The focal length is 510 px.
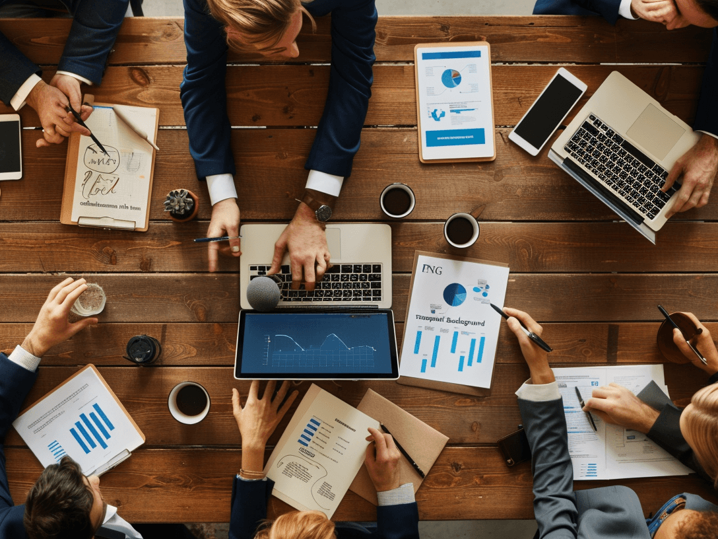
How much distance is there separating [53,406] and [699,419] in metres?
1.81

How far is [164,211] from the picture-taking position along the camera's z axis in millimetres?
1569

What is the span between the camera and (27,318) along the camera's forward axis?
154 cm

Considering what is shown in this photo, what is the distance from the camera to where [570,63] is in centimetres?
165

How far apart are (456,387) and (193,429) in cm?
81

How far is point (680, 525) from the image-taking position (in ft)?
4.48

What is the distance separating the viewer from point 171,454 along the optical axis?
1.53 meters

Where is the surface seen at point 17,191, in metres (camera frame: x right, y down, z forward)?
(-1.07, -0.24, 1.56)

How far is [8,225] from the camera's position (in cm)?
155

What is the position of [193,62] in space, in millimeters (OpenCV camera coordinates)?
(-476, -595, 1454)

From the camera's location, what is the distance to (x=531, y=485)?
1571 mm

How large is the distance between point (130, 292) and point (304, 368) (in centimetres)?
61

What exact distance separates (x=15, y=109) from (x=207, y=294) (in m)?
0.83

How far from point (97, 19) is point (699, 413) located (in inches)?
79.5

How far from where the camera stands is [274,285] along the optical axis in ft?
4.73

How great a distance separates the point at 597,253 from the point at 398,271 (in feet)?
2.06

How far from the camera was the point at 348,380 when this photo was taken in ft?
5.14

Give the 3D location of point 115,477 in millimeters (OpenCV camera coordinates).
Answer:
(-732, 627, 1511)
